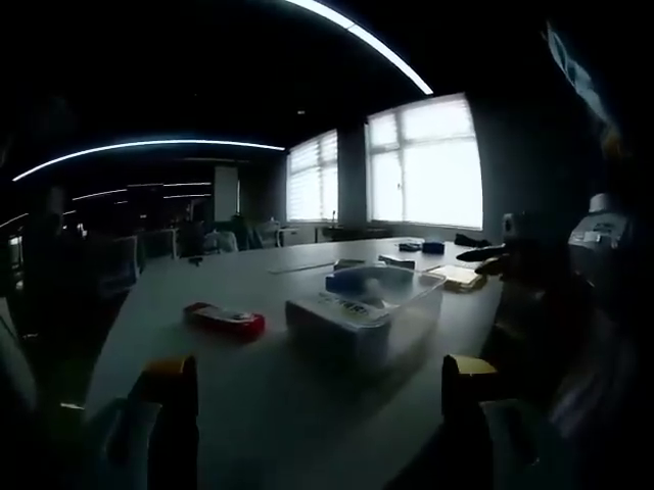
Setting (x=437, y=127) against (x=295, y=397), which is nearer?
(x=295, y=397)

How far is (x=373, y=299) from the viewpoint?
434 mm

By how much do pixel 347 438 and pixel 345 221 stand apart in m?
3.675

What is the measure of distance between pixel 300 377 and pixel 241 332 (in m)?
0.118

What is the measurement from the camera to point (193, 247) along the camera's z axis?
1.341m

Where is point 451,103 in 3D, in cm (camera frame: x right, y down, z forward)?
(161.6, -200.5, 187.1)

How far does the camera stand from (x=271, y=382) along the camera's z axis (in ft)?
0.645

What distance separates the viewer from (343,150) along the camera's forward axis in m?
3.509

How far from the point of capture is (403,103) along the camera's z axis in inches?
94.31

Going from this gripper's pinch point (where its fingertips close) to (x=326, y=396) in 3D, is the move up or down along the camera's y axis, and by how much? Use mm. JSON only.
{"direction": "down", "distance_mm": 81}

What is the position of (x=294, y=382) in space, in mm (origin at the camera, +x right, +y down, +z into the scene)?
(-32, 128, 200)

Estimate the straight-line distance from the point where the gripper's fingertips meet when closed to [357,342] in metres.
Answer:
0.083

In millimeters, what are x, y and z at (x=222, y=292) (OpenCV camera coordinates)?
(-246, 78, 475)

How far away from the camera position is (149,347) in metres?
0.214

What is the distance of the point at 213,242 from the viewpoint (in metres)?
1.386

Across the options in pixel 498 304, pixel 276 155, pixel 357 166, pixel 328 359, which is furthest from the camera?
pixel 276 155

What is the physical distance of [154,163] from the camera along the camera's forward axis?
3501 millimetres

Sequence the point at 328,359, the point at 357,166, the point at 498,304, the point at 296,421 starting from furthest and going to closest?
the point at 357,166
the point at 498,304
the point at 328,359
the point at 296,421

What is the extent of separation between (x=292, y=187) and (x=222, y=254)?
440.6 centimetres

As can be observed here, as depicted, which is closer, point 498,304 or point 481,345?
point 481,345

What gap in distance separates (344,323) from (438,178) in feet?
9.011

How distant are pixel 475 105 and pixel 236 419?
3.105 meters

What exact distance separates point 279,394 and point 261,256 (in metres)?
0.843

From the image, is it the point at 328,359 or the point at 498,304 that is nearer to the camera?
the point at 328,359

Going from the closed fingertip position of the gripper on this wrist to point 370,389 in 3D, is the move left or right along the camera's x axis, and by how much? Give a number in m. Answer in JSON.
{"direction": "right", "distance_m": 0.048}

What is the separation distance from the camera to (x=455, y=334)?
0.274 metres

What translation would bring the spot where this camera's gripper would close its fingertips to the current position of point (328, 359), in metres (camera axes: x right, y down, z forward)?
(0.007, 0.069, 0.117)
